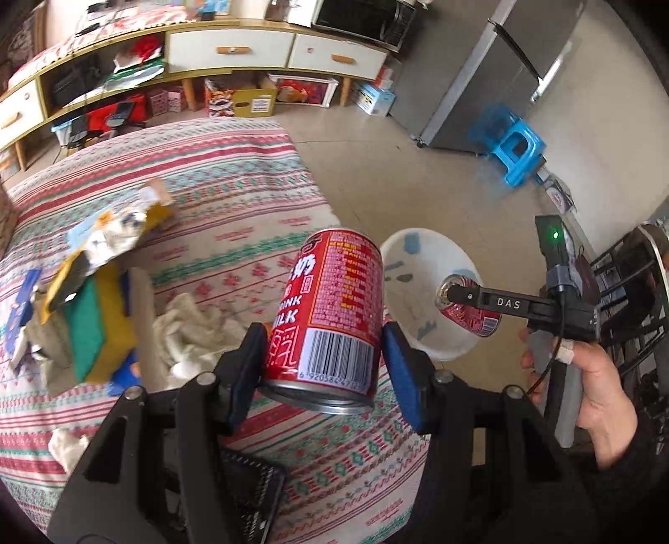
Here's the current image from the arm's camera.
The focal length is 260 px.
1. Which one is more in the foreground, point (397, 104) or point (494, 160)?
Point (397, 104).
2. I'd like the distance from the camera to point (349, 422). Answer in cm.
18.7 centimeters.
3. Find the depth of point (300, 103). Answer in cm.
106.6 centimeters.
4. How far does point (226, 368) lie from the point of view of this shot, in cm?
7.7 centimeters.
